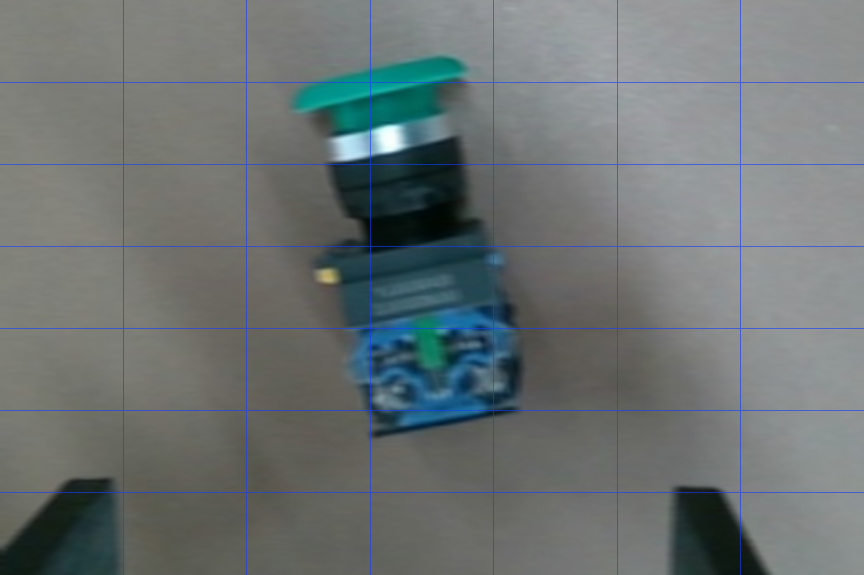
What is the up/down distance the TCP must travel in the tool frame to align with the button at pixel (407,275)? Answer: 3.3 cm up
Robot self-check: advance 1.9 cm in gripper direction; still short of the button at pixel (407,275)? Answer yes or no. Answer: yes
